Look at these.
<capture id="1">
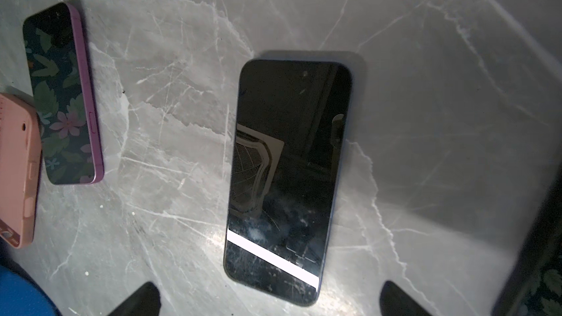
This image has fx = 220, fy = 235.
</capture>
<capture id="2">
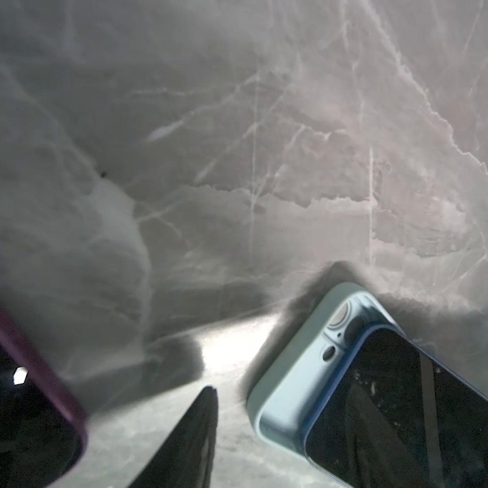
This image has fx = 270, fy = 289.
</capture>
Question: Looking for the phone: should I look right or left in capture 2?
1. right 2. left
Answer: 1. right

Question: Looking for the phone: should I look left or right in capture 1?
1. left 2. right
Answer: 1. left

